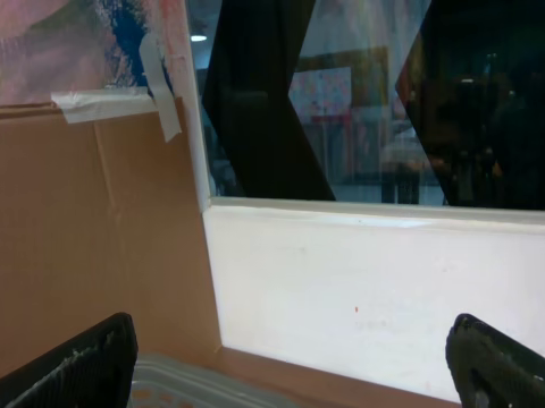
Of pixel (481, 353) and pixel (435, 66), the more distant from the viewpoint is pixel (435, 66).
Pixel (511, 365) is at a depth of 66 millimeters.
Pixel (126, 32) lies at roughly 631 millimeters from the camera.
By my estimate, pixel (11, 342) is 479 millimeters from the camera.
From the viewpoint of this photo, pixel (380, 340) is 720 millimeters away.
In camera coordinates, pixel (330, 249) has a depth of 709 millimeters.
The straight-line distance between pixel (380, 340) and pixel (481, 353) is 708 millimeters.
